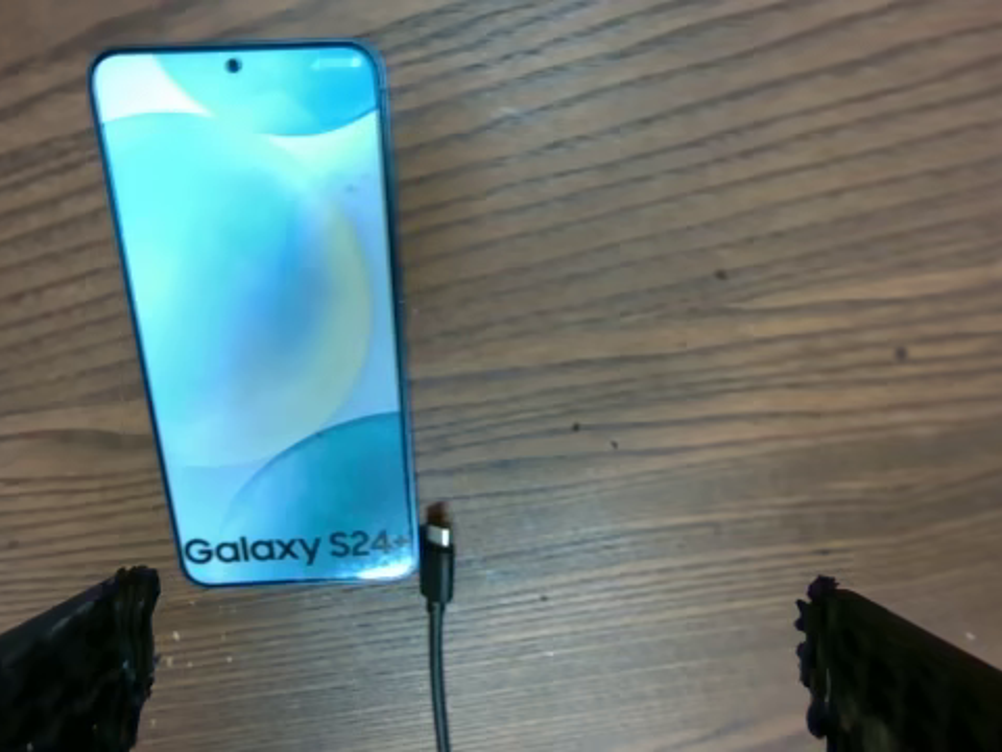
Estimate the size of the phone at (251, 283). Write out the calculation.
Real span ≈ 15.5 cm
Edges: (235, 45), (272, 580)
Span in the image = sqrt((272 - 235)^2 + (580 - 45)^2) = 536 px
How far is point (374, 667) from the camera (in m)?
0.239
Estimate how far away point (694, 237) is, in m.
0.199
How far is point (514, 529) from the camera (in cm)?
22.5
